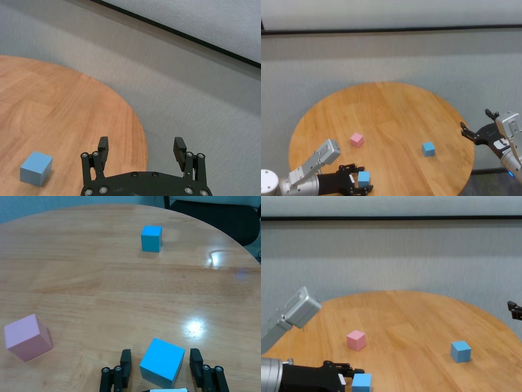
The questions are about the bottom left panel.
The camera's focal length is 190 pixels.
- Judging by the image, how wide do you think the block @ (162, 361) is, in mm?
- 30mm
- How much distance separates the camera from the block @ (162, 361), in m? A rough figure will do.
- 0.15m
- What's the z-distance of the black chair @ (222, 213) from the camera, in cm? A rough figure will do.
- 107cm
